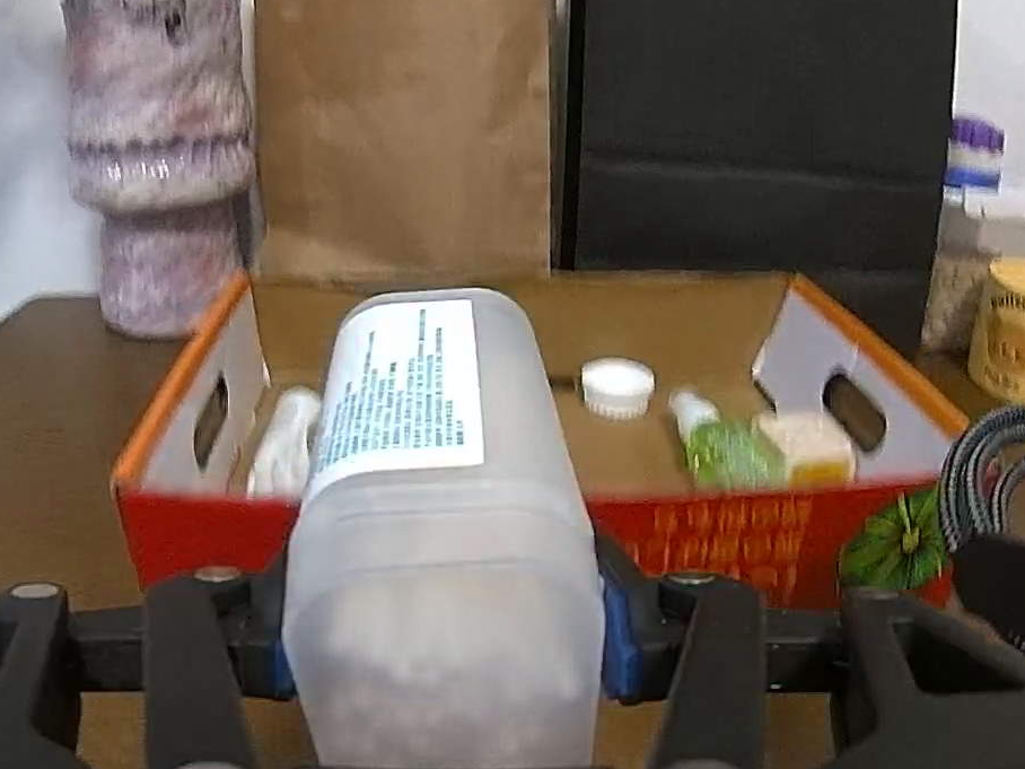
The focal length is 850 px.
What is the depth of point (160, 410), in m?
0.313
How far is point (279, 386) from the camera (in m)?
0.491
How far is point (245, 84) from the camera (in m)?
0.579
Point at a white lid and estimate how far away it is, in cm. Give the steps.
Pixel: (616, 385)
Endpoints: (581, 389), (654, 389)
Size in the image = 654 - 581 = 73 px
Physical size ≈ 4.1 cm
Depth = focal length × physical size / size in the image = 850 × 4.1 / 73 = 47.7 cm
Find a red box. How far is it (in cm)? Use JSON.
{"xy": [723, 334], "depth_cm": 49.2}
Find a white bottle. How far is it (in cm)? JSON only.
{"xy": [440, 620], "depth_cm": 9.6}
